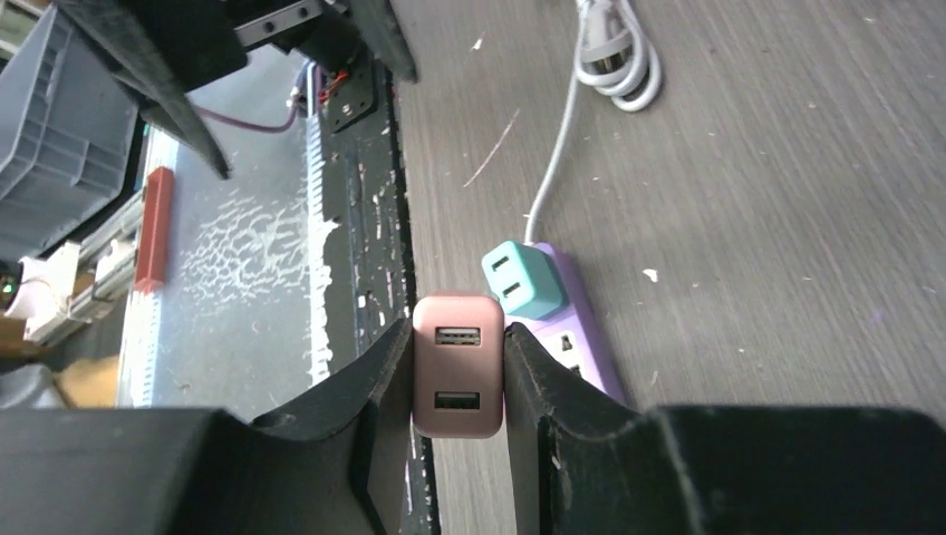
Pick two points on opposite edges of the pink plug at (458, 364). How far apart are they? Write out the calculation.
Actual span ≈ 4.0 cm
Endpoints: (458, 293), (458, 437)
Apparent span = 437 − 293 = 144 px
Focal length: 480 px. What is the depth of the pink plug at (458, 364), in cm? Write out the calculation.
Distance from the camera = focal length × actual span / apparent span = 480 × 4.0 / 144 = 13.3 cm
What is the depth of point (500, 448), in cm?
33.8
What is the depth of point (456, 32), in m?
0.47
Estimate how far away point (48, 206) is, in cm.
96.1
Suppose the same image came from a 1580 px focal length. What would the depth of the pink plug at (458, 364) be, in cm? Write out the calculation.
Distance from the camera = focal length × actual span / apparent span = 1580 × 4.0 / 144 = 43.9 cm
